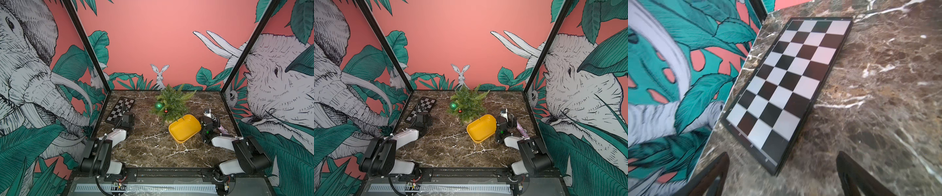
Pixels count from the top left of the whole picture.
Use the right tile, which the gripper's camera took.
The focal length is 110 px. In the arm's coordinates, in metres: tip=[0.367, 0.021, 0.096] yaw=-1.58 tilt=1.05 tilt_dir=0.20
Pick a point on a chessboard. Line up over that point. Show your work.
Chessboard: at (787, 81)
Where the gripper would land: (801, 160)
Gap right in the image ≈ -0.007 m
Gap up in the image ≈ 0.116 m
Image right, in the arm's axes = (cos(yaw), sin(yaw)) = (cos(-1.58), sin(-1.58)) = (-0.009, -1.000)
Image up, in the arm's axes = (-sin(yaw), cos(yaw)) = (1.000, -0.009)
Move = gap right × image right + gap up × image up = -0.007 × (-0.009, -1.000) + 0.116 × (1.000, -0.009) = (0.116, 0.006) m
New position = tip + move = (0.367, 0.021) + (0.116, 0.006) = (0.483, 0.027) m
Distance to move = √(0.116² + 0.006²) = 0.116 m
Lined up already (within 0.02 m)? 0.116 ≥ 0.02, so no
